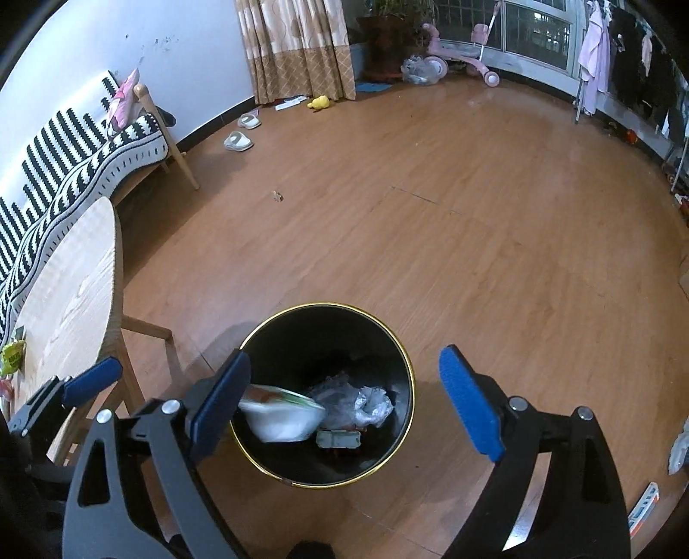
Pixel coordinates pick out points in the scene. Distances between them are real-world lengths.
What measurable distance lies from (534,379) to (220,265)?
3.044 ft

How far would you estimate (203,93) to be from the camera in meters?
1.338

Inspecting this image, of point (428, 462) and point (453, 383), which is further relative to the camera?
point (428, 462)

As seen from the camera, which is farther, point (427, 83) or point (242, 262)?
point (427, 83)

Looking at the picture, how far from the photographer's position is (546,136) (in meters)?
0.997

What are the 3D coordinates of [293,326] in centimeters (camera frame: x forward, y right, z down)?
(38.0, -7.6, 6.5)

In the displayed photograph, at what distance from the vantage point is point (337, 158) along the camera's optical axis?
1005 mm

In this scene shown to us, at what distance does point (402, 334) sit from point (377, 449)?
26.5 centimetres

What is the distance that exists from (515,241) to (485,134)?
720mm

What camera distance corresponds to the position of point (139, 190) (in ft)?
4.340

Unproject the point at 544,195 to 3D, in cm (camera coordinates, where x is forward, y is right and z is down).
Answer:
(74.7, 75.2, -32.9)

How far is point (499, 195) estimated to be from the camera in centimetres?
76.7

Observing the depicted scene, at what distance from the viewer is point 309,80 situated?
1440 mm

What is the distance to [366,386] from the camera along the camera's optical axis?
0.474 meters

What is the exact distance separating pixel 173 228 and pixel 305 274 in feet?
2.350

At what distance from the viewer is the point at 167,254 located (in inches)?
34.19

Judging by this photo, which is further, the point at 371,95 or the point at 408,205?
the point at 371,95
